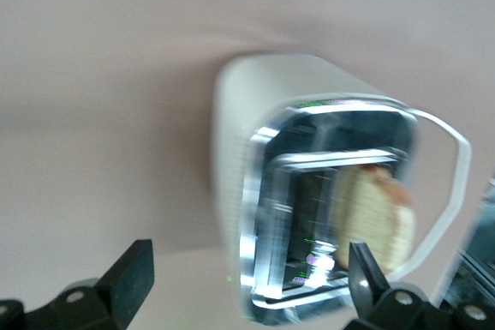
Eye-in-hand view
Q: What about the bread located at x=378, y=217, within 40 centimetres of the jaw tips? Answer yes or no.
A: Yes
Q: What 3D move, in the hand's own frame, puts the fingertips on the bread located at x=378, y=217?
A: 9.7 centimetres to the right, then 2.8 centimetres down, then 10.9 centimetres forward
